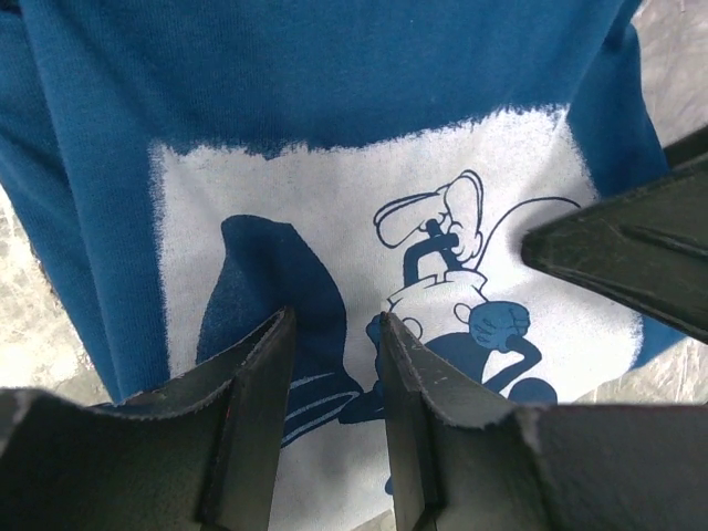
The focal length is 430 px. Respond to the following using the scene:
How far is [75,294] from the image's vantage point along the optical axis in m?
0.12

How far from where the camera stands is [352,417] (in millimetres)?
160

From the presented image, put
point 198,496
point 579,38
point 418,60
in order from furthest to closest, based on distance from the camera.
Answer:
1. point 579,38
2. point 418,60
3. point 198,496

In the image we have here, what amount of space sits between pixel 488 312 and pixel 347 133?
0.291 ft

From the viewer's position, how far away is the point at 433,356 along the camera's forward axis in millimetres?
102

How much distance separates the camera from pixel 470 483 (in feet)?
0.16

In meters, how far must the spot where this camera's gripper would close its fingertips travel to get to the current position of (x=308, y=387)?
0.03

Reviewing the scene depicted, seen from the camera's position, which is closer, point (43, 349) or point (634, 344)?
point (43, 349)

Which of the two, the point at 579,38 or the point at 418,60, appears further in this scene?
the point at 579,38

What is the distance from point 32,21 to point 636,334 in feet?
0.79

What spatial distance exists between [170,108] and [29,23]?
0.04 metres

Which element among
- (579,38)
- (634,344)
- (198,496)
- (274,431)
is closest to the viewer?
(198,496)

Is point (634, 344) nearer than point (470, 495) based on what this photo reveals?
No

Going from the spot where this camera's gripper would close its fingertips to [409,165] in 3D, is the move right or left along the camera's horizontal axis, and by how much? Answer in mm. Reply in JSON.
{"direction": "right", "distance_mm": 26}

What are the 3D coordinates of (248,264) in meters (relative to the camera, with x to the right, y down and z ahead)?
(-0.033, -0.001, 0.138)

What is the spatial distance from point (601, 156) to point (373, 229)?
106 mm

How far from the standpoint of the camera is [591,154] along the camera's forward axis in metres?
0.18

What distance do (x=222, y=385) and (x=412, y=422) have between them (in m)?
0.04

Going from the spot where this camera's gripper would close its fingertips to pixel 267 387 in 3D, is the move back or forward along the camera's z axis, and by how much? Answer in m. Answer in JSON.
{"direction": "back", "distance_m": 0.043}

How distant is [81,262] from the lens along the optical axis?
12.2 cm

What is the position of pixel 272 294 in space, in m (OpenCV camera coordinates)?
(-0.026, 0.009, 0.143)

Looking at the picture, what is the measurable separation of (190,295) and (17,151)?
0.06 m

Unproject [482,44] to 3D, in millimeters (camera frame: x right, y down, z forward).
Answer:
(47, -80, 154)

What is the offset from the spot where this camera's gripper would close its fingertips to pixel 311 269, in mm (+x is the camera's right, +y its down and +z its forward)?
(-8, -17, -2)

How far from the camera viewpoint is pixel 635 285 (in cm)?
14.1

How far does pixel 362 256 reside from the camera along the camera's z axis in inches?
6.00

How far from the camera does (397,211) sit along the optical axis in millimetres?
155
